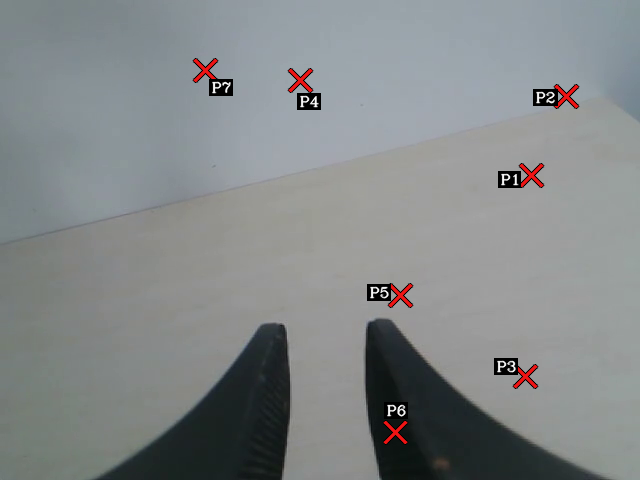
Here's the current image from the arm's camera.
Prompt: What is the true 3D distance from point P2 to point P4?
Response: 358 mm

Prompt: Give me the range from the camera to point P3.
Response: 413 mm

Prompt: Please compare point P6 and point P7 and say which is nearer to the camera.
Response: point P6

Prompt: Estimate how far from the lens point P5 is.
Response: 501 mm

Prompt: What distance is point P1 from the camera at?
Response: 594 mm

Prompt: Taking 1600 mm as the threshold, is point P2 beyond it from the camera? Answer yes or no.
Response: no

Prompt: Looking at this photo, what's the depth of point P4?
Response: 583 mm

